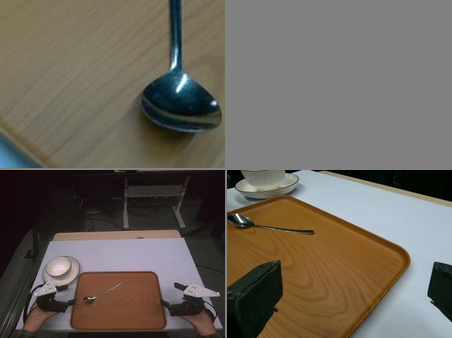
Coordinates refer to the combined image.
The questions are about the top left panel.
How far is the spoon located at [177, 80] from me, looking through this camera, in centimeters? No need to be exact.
17 centimeters from the camera.
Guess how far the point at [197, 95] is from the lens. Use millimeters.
About 166 millimeters.
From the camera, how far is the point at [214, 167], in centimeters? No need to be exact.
It's about 17 centimeters away.
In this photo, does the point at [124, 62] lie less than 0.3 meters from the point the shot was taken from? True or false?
true
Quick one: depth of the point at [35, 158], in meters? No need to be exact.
It's 0.15 meters away.
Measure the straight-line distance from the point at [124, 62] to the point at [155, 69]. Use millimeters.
Just about 18 millimeters.
